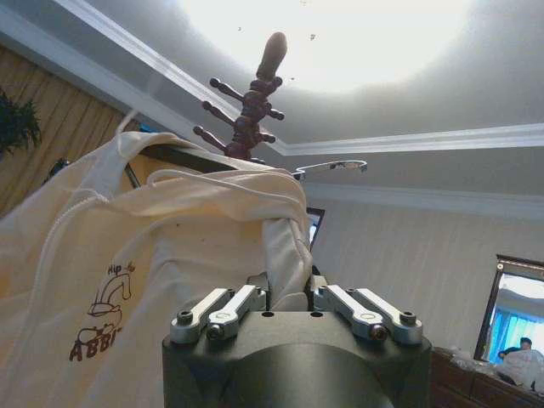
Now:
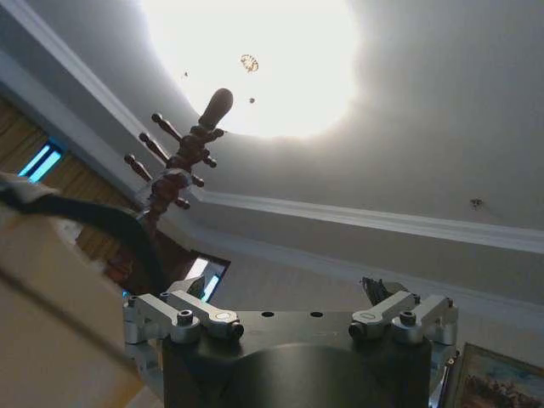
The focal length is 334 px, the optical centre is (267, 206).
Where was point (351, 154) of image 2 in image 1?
[439, 68]
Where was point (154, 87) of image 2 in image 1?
[216, 52]
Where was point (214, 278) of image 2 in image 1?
[312, 228]
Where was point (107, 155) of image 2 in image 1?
[191, 129]
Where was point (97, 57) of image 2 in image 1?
[159, 37]
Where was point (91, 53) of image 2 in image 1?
[153, 35]
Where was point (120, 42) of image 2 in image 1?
[175, 16]
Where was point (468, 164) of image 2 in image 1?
out of view
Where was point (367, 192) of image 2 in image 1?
[466, 109]
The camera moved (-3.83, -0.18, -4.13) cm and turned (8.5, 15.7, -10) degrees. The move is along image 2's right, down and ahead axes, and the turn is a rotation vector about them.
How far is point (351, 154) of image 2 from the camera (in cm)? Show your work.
Match in image 1: (439, 68)
Lens distortion: small
Without the rotation = (439, 68) rotated by (-8.5, -15.7, 10) degrees = (345, 153)
Shift in x = 345 - 351 = -6 px, too small to triangulate
Depth ~ 251.3 cm
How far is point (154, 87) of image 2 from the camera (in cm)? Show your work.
Match in image 1: (216, 52)
Lens distortion: small
Without the rotation = (216, 52) rotated by (-8.5, -15.7, 10) degrees = (147, 86)
Shift in x = 147 - 154 = -7 px, too small to triangulate
Depth ~ 293.3 cm
